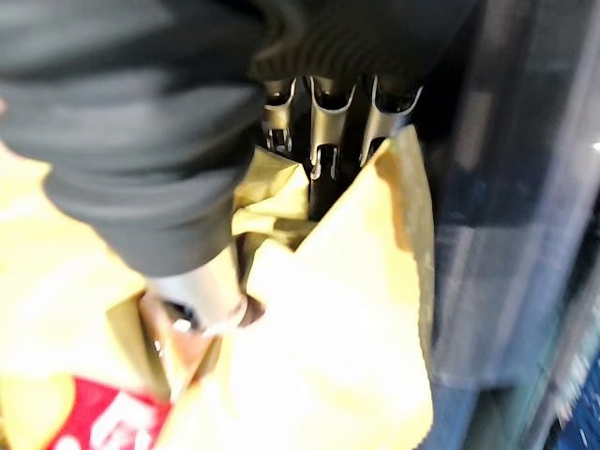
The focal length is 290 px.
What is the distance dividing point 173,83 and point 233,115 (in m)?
0.010

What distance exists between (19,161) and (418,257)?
0.154 meters

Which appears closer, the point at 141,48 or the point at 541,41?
the point at 141,48

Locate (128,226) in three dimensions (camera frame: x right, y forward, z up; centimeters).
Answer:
(-2.9, 5.5, 0.2)

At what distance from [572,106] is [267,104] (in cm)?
9.9

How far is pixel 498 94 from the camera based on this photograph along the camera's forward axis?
0.093 metres

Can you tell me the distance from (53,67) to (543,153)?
129 millimetres

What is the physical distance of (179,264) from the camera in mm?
66

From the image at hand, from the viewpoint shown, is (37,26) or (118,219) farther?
(118,219)

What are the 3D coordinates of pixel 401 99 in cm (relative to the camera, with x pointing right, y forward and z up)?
(3.7, 9.4, 4.4)

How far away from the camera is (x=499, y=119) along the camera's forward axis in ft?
0.314

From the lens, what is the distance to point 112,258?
0.334 feet

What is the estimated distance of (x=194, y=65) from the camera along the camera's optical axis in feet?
0.136

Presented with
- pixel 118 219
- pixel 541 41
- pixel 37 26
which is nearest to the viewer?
pixel 37 26

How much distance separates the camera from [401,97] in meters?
0.093

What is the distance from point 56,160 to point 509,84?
0.119 m

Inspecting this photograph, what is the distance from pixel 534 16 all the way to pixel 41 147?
124 mm

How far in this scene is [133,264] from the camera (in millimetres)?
65

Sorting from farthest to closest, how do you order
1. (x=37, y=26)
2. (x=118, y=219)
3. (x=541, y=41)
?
(x=541, y=41) > (x=118, y=219) > (x=37, y=26)

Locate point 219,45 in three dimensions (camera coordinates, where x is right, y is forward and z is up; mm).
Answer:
(-9, 42, 27)

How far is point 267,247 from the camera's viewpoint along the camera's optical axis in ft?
0.302

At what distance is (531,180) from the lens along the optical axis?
0.335ft
